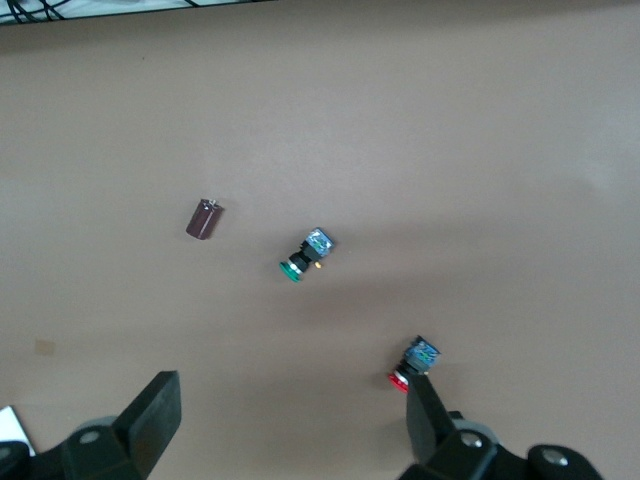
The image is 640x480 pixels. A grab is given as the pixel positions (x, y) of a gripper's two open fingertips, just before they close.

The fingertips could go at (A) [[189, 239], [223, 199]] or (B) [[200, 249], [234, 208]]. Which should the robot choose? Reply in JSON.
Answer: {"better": "A", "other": "slips"}

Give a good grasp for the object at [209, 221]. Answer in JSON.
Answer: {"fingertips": [[190, 210], [221, 227]]}

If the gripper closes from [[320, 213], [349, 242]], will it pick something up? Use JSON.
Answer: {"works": false, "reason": "misses"}

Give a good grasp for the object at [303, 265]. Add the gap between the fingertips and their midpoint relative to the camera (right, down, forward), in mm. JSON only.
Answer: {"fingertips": [[294, 240], [324, 269]], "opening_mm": 59, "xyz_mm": [-18, 19, 550]}

